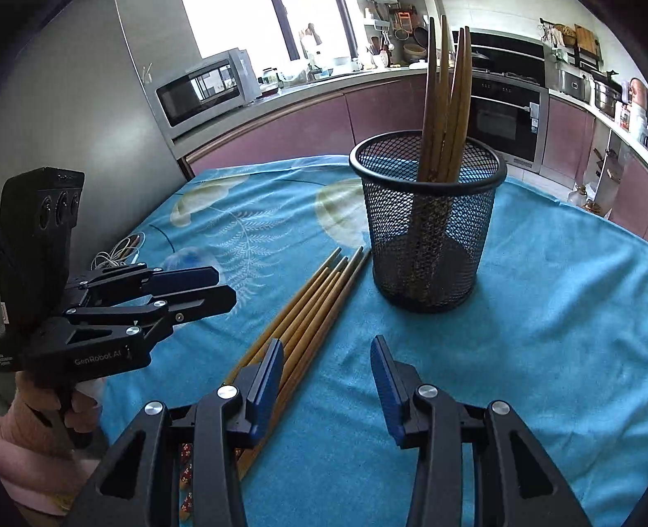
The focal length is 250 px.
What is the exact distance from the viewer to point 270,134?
29.71 inches

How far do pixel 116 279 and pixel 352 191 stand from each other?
0.833ft

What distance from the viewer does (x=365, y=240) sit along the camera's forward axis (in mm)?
225

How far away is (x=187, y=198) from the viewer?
16.66 inches

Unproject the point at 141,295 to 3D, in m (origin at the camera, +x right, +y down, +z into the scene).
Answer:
(-0.140, 0.021, 0.156)

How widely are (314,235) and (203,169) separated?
57.3 centimetres

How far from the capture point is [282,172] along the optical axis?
1.192 feet

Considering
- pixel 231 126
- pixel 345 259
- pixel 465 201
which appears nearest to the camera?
pixel 465 201

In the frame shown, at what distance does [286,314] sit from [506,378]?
15.9 cm

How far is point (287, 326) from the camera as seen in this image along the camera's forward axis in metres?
0.174

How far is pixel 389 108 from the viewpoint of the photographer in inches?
46.26

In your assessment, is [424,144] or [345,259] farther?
[345,259]

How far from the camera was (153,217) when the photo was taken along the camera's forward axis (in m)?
0.415

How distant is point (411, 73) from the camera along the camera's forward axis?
1.173 meters

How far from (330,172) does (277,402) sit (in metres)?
0.284

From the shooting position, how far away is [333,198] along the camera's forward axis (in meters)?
0.285

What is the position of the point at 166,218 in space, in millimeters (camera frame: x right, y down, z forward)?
(-280, -86, 385)

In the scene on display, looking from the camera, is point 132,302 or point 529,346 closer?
point 529,346

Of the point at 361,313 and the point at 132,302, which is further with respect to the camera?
the point at 132,302

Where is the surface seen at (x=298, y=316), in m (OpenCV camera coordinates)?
(-0.018, 0.038, 0.177)

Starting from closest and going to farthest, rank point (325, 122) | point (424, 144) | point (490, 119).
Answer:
point (424, 144)
point (325, 122)
point (490, 119)

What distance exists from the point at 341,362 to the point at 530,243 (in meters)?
0.198

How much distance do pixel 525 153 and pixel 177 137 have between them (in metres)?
2.337
